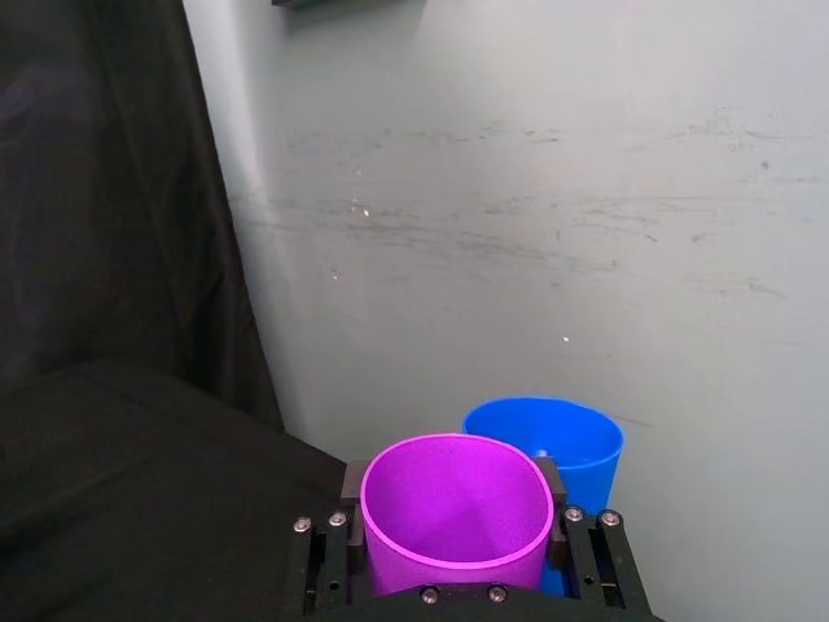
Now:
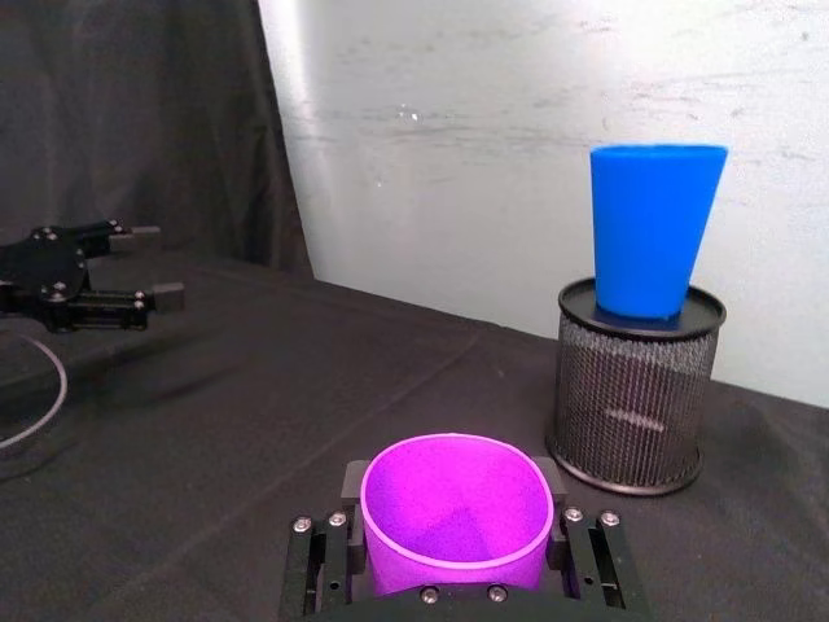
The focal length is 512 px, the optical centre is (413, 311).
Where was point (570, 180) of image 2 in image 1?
[526, 292]
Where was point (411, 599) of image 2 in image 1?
on the gripper
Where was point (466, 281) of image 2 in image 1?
[426, 384]
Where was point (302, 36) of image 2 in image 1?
[254, 124]
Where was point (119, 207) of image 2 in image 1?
[45, 322]
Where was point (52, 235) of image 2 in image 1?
out of view
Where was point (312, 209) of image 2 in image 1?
[272, 295]
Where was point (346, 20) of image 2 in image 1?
[295, 111]
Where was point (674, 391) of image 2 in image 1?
out of view
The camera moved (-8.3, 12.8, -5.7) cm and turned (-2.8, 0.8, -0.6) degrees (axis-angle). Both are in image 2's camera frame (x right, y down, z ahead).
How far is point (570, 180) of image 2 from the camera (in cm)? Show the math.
Match in image 1: (526, 292)
Lens distortion: small
Corrected for the turn = (526, 292) rotated by (2.8, -0.8, 0.6) degrees = (519, 268)
Parallax in y = 268 - 180 = 88 px
Pixels from centre = 268 - 311 = -43 px
Depth = (focal length · move down - pixels from centre · move ahead) / parallax = (512 · 12.8 - (-43) · (-5.7)) / 88 = (6553.6 - 245.1) / 88 = 6308.5 / 88 = 71.7 cm
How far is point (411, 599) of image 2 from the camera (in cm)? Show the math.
Match in image 1: it moves with the camera, so can't triangulate
Depth by eye ≈ 10.2 cm
